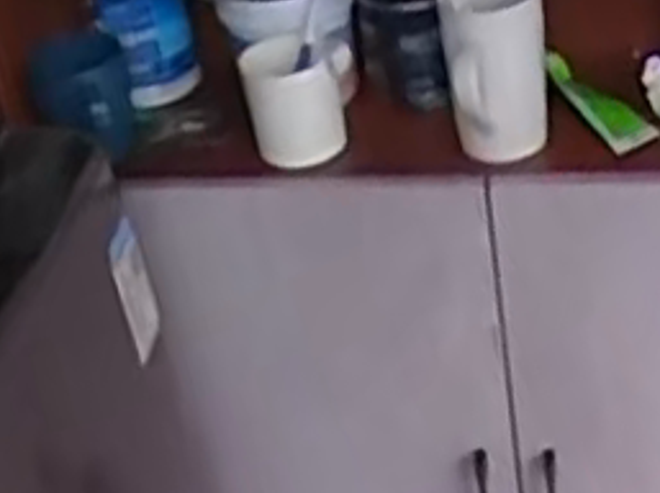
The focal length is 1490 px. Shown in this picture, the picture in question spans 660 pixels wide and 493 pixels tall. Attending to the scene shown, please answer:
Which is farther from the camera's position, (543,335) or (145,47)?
(145,47)

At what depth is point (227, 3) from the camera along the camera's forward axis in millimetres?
1331

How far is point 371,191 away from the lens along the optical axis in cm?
124.5

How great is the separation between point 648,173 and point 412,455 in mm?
344

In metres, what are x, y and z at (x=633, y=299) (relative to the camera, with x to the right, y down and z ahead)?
(0.255, 0.045, 1.246)

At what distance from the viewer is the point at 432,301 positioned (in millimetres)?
1284

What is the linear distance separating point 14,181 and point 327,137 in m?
0.309

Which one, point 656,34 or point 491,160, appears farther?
point 656,34

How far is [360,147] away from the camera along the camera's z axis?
4.436 feet

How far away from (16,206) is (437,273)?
35.9cm

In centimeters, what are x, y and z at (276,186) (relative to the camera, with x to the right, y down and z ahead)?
(-4.5, -5.1, 124.8)

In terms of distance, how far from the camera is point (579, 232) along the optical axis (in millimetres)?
1238

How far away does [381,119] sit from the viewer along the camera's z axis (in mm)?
1363

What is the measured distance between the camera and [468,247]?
1262 mm

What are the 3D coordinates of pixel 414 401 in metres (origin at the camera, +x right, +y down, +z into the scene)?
(0.076, 0.138, 1.337)

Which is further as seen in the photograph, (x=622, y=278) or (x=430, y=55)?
(x=430, y=55)

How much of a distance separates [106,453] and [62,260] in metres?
0.296

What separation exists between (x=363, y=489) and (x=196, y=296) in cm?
27.0

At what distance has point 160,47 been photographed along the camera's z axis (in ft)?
4.666

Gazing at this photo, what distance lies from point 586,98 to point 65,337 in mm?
503

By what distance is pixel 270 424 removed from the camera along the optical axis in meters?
1.326
